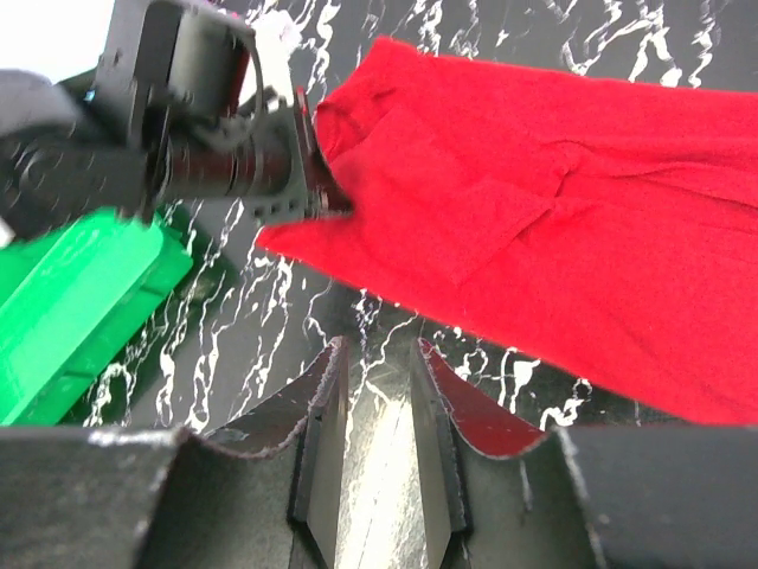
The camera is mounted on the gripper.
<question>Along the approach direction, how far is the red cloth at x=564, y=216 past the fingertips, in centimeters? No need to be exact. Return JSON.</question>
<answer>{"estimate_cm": 20}</answer>
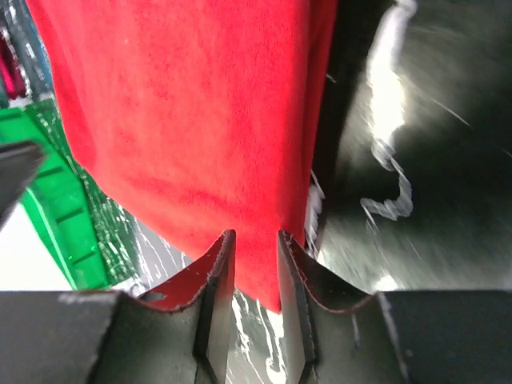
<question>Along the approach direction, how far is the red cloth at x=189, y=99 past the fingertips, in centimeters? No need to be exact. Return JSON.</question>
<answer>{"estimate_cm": 6}</answer>
